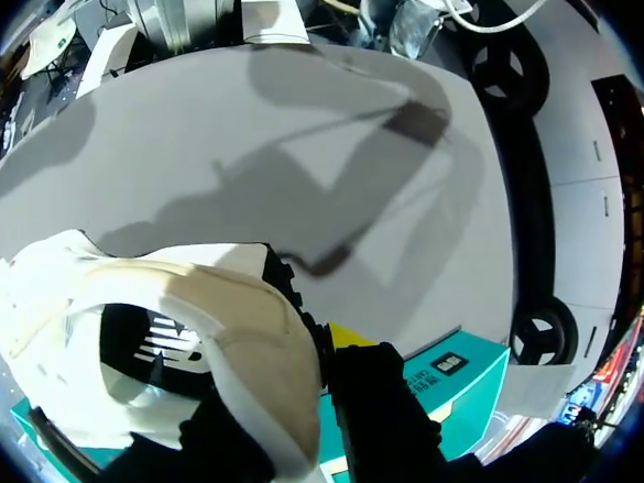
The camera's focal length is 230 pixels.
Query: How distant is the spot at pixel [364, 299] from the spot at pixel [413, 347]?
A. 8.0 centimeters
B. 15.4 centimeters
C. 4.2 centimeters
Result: B. 15.4 centimeters
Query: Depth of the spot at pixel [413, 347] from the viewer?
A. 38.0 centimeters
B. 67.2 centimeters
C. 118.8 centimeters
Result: A. 38.0 centimeters
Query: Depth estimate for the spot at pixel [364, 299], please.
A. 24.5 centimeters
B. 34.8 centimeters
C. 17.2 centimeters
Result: B. 34.8 centimeters
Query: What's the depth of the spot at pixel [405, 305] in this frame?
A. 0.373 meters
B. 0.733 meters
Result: A. 0.373 meters
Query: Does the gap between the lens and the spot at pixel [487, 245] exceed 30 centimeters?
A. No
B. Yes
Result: B. Yes
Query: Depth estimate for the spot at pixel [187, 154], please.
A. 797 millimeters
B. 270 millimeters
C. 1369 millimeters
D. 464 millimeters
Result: B. 270 millimeters
